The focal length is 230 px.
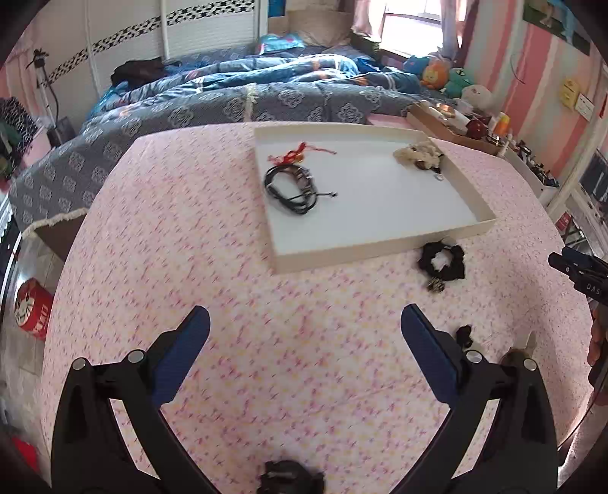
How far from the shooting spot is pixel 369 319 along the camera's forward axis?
0.206 meters

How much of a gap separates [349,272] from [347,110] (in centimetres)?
63.8

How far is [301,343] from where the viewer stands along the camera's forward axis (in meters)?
0.189

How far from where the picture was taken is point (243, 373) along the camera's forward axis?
168mm

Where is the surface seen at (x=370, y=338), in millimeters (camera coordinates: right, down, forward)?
(61, 87, 195)

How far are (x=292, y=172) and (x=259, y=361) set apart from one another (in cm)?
22.6

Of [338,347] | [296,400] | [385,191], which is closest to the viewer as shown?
[296,400]

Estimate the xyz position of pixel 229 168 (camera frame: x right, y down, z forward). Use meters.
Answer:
(-0.108, -0.108, 0.318)

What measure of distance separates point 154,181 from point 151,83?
145.2 centimetres

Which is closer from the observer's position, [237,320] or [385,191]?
[237,320]

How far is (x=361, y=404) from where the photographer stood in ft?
0.520

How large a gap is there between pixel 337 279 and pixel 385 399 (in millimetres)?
125

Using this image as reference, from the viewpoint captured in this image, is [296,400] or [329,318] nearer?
[296,400]

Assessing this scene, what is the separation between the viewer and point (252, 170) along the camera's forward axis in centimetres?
31.8

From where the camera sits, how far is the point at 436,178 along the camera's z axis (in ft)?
1.155

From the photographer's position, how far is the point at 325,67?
1086mm

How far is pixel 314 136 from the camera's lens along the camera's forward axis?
365mm

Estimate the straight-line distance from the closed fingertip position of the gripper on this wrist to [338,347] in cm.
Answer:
8.7

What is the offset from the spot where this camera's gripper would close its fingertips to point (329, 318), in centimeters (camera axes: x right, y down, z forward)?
(2.4, 3.4, 7.4)

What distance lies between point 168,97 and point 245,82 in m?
0.450

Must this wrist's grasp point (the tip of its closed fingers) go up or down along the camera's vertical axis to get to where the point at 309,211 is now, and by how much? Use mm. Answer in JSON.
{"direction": "up", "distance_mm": 71}

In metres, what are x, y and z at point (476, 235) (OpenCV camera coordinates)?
(0.260, -0.011, 0.283)

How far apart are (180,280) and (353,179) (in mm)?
258

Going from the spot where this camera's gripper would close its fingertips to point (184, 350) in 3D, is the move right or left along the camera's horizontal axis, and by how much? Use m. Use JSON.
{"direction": "left", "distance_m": 0.048}

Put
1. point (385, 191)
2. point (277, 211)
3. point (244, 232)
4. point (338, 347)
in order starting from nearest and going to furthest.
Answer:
point (338, 347)
point (244, 232)
point (277, 211)
point (385, 191)

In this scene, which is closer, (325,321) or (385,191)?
(325,321)

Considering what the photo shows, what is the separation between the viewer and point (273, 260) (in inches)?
9.24
